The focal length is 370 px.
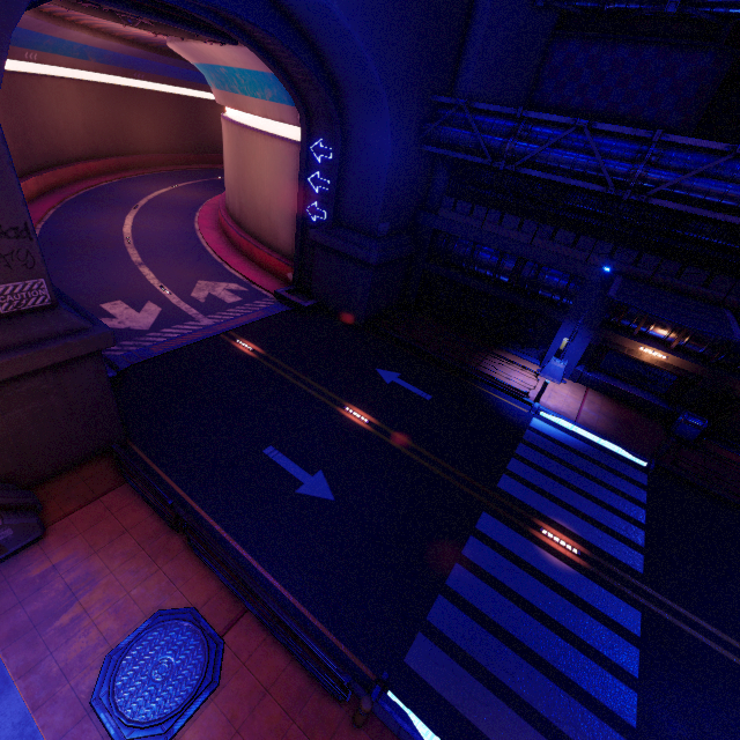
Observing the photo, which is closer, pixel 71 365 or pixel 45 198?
pixel 71 365

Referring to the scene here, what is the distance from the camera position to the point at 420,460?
13008 mm

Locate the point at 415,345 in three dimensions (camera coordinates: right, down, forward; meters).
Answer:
(2.40, -1.30, 19.42)

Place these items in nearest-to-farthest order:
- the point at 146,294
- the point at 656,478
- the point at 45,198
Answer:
the point at 656,478 < the point at 146,294 < the point at 45,198

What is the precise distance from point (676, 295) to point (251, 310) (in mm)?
19175

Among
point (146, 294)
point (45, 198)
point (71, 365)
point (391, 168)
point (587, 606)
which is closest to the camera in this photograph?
point (71, 365)

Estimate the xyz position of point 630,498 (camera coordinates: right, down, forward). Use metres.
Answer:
(9.33, 4.61, 13.24)

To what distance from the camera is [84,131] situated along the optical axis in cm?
3528

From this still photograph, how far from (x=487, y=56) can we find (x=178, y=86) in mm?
44596

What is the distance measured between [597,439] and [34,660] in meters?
18.2

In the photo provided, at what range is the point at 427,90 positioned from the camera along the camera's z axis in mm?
16344

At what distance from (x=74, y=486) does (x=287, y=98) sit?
1856 cm

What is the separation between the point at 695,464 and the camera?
15.2m

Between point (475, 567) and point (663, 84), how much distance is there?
20662mm

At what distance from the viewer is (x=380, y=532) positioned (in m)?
10.5

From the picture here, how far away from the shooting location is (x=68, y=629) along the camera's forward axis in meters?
7.38

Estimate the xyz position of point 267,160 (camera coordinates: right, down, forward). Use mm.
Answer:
(-5968, -12239, 21578)

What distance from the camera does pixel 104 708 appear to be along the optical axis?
6.54 metres

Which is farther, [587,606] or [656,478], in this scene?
[656,478]

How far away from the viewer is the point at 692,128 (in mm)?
16328

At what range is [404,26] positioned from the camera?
13531 mm

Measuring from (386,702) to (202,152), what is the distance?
62.2 m

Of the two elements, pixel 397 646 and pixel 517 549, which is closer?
pixel 397 646
